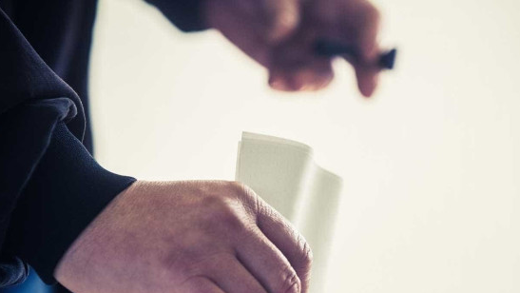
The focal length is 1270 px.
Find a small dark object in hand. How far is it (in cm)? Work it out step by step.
Location: (351, 52)
Endpoints: (313, 46), (394, 61)
Size in the image = √((394 - 313)² + (61 - 46)²) = 82 px
Physical size ≈ 6.5 cm
Distance from the camera = focal length × physical size / size in the image = 1270 × 6.5 / 82 = 100.7 cm
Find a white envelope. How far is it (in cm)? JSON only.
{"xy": [317, 226], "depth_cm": 75.4}
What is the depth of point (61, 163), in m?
0.73
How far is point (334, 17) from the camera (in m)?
1.00
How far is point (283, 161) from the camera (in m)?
0.73
